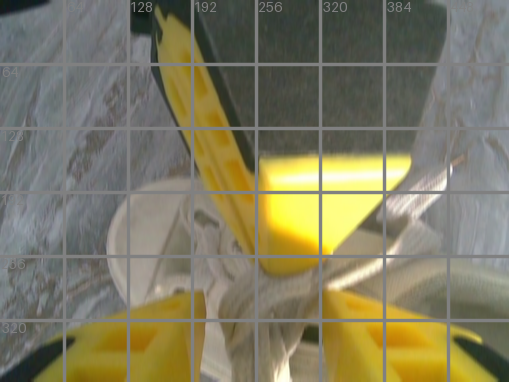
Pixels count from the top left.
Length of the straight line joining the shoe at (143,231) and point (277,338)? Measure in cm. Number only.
10.1
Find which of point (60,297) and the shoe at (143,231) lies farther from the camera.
point (60,297)
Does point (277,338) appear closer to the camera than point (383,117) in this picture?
no
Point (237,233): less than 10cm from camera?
yes
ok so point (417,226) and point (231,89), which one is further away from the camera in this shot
point (417,226)
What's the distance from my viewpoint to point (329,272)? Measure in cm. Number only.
9.4
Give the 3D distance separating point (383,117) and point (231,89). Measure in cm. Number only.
3.0
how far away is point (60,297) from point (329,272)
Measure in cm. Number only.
22.0
